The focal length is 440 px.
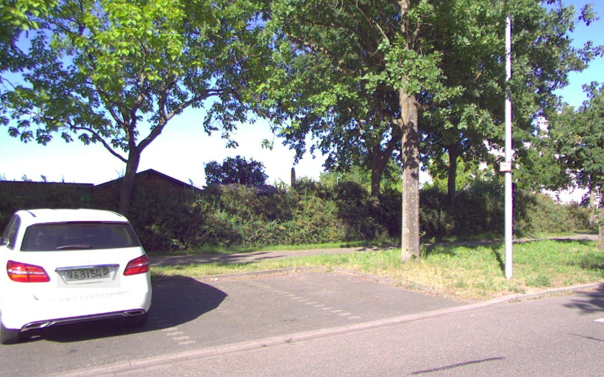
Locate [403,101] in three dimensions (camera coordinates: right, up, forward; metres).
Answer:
(2.40, 1.98, 10.78)

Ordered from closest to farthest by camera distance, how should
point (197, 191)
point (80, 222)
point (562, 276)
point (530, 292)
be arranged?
point (80, 222), point (530, 292), point (562, 276), point (197, 191)

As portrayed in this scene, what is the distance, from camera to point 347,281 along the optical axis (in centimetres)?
944

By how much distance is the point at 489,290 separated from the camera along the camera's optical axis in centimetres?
858

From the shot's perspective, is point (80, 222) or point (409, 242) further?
point (409, 242)

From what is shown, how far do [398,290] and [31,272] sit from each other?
6374 millimetres

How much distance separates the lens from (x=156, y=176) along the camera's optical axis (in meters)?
17.6

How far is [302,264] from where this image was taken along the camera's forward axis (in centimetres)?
1129

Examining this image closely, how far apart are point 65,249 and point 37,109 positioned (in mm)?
14735

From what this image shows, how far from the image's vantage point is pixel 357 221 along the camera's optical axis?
19450 mm

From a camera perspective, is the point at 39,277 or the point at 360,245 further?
the point at 360,245

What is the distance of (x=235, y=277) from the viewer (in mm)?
9837

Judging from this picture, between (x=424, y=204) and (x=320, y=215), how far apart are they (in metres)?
6.62

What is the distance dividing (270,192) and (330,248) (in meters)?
4.41

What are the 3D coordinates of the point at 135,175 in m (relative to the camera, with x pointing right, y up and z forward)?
(-6.55, 0.50, 17.10)

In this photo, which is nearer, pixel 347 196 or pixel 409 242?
pixel 409 242

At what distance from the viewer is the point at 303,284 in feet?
30.0

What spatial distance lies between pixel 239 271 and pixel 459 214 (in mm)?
16605

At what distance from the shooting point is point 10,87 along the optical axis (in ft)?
48.5

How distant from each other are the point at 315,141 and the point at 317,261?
10581 mm

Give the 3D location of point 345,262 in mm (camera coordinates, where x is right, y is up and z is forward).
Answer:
(1106, -1823, 11351)

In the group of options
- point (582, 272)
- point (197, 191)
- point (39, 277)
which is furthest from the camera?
point (197, 191)

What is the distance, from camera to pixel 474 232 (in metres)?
23.9
